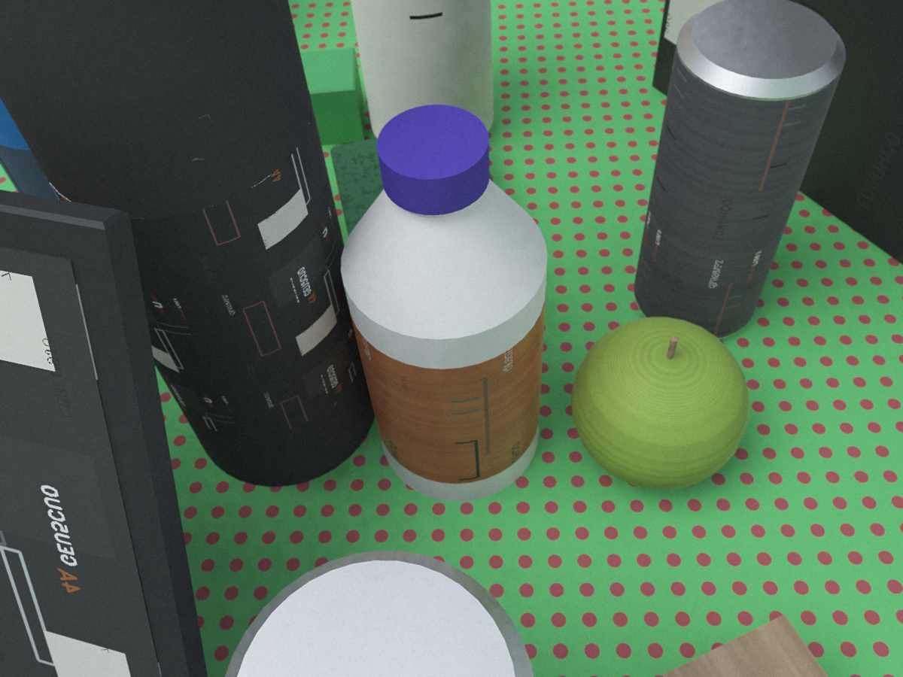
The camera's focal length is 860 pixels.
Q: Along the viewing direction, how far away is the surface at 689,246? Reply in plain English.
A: The distance between the lens and the surface at 689,246 is 32.5 centimetres.
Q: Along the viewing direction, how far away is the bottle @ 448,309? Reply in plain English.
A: The distance between the lens and the bottle @ 448,309 is 24.5 centimetres.
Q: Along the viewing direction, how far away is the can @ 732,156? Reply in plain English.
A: The distance between the lens and the can @ 732,156 is 28.6 centimetres.
